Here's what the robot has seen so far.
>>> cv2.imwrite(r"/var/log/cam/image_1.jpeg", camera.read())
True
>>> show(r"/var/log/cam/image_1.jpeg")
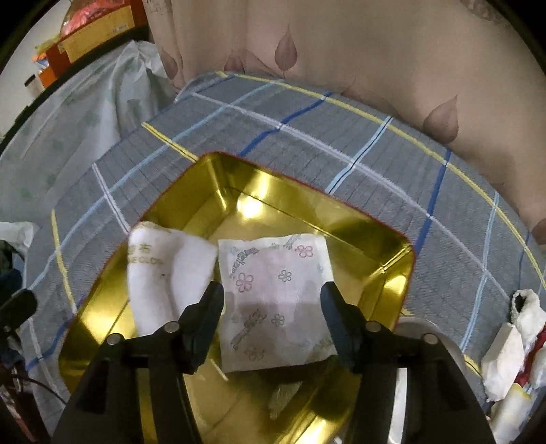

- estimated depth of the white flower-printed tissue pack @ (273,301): 13 cm
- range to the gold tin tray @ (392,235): 12 cm
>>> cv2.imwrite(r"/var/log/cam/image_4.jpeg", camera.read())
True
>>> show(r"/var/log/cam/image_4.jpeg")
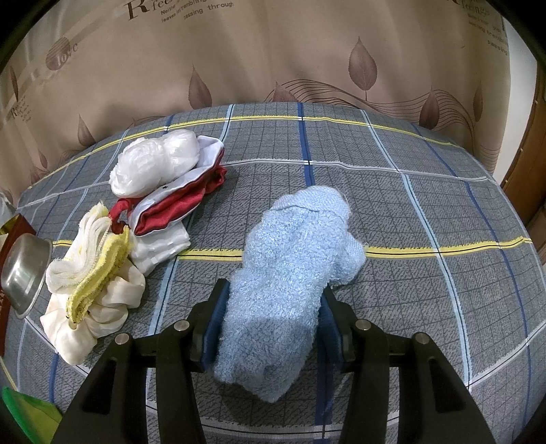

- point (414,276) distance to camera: 12 cm
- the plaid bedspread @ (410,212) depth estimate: 16 cm
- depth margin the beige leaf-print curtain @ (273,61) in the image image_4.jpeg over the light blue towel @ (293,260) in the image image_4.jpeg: 15 cm
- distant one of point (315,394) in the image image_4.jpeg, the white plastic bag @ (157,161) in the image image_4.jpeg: The white plastic bag @ (157,161) in the image image_4.jpeg
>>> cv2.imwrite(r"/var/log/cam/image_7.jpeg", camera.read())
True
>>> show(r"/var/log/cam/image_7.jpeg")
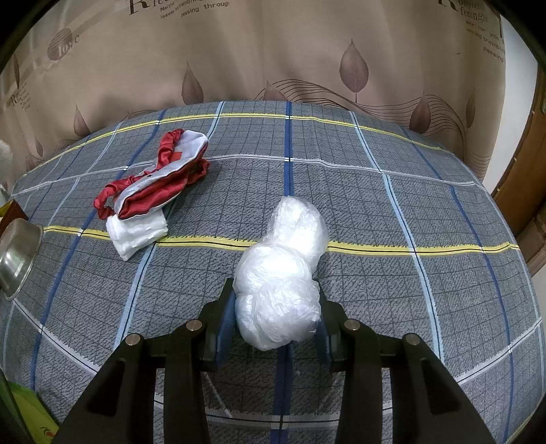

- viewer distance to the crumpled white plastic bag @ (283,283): 9 cm
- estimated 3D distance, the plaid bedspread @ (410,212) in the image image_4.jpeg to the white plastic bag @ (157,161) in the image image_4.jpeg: 20 cm
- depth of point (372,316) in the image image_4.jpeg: 11 cm
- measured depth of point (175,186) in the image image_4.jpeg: 13 cm
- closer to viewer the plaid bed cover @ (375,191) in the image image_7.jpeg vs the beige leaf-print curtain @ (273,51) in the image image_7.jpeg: The plaid bed cover
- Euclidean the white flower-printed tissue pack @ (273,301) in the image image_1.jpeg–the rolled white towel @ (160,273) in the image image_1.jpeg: 7 cm
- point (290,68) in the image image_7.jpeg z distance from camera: 25 cm
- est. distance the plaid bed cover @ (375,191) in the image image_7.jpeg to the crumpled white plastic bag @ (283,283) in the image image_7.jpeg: 14 cm
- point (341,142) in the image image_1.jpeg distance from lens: 23 cm
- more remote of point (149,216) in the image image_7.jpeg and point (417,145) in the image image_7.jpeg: Point (417,145) in the image image_7.jpeg
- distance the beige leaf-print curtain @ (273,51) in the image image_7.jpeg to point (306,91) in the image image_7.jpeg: 9 cm
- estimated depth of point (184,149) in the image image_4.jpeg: 14 cm
